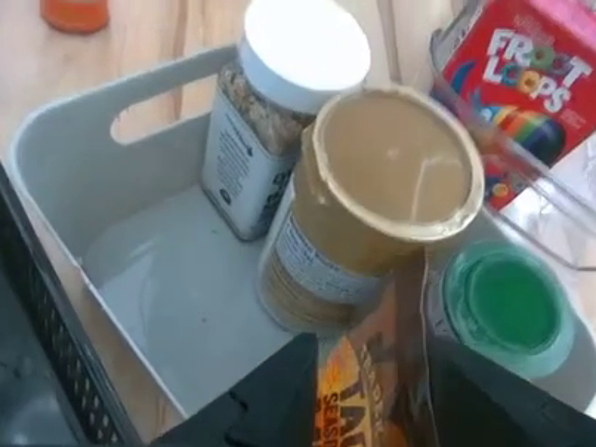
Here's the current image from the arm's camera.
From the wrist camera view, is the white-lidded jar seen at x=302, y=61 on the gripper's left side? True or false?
true
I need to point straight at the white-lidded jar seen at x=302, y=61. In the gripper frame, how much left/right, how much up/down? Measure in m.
0.022 m to the left and 0.065 m up
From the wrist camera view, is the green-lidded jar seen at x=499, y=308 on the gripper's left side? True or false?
false
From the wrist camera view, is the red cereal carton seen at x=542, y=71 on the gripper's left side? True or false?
false
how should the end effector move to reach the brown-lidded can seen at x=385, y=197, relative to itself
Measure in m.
0.004 m to the right, 0.026 m up and 0.046 m forward
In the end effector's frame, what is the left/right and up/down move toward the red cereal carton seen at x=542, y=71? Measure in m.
0.079 m to the right and 0.064 m up
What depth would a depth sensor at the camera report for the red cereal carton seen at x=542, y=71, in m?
roughly 0.210 m
